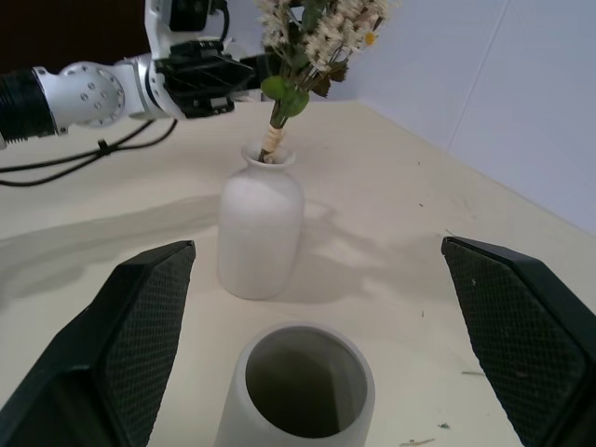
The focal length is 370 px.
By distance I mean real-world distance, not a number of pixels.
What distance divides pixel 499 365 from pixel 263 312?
0.28 meters

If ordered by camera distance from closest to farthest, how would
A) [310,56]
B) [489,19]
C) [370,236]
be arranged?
[310,56] < [370,236] < [489,19]

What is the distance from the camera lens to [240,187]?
29.0cm

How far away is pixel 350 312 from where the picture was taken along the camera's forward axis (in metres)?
0.35

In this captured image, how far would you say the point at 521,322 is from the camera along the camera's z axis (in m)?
0.07

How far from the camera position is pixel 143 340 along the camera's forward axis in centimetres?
6.8

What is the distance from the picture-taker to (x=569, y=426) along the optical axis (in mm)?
59

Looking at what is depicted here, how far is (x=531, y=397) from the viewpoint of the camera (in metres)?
0.07

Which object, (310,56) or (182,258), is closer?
(182,258)

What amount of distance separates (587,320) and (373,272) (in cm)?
34.9

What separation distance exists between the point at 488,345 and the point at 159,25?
1.032 feet

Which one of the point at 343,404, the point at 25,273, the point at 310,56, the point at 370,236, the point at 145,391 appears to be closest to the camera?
the point at 145,391

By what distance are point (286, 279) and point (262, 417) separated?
218mm

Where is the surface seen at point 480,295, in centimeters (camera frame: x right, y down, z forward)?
(4.3, 1.7, 8.4)

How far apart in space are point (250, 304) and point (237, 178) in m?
0.12

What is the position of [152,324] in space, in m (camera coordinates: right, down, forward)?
(-0.028, 0.020, 0.072)

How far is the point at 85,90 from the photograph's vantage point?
0.30 metres

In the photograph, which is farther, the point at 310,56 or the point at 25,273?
the point at 25,273

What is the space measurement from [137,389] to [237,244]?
24.6 cm

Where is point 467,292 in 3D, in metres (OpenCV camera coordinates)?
(0.043, 0.018, 0.090)

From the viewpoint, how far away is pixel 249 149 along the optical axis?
0.30 metres

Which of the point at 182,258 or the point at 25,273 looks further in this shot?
the point at 25,273

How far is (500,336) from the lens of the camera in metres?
0.08
